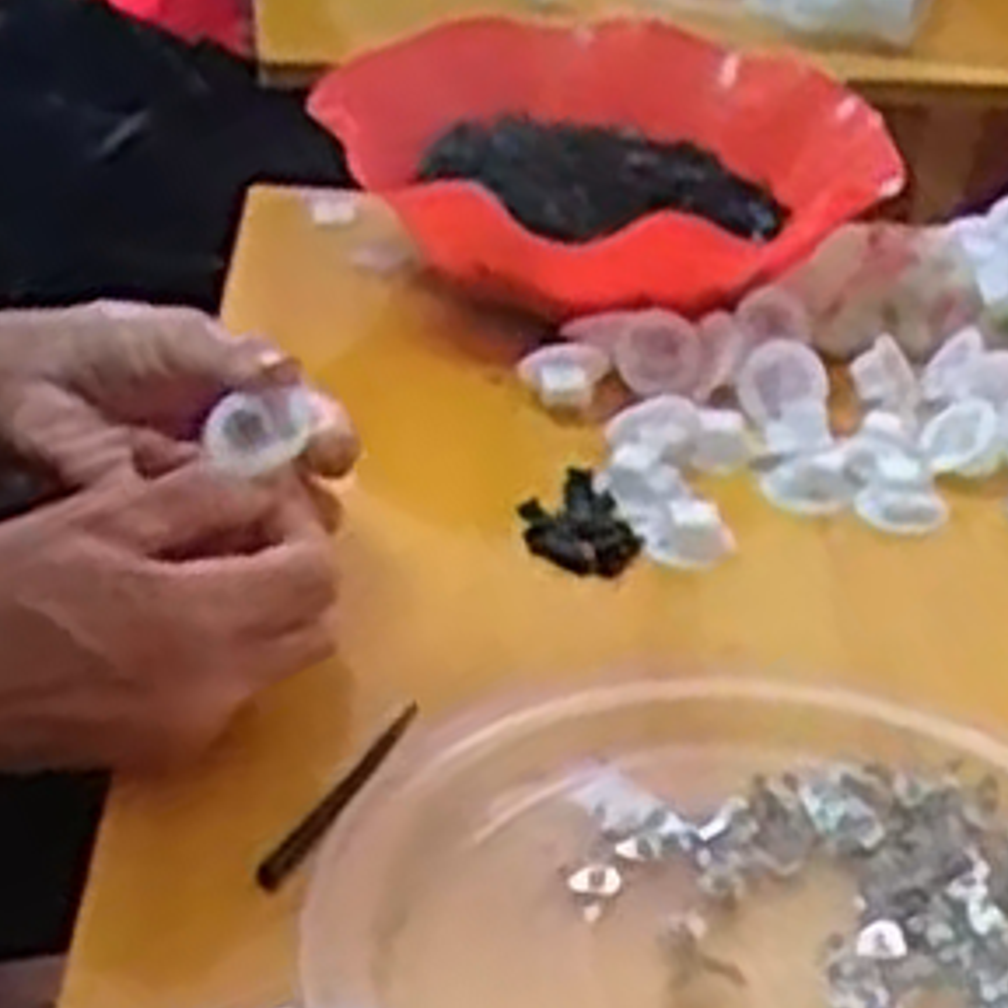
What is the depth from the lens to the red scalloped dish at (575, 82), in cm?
96.1
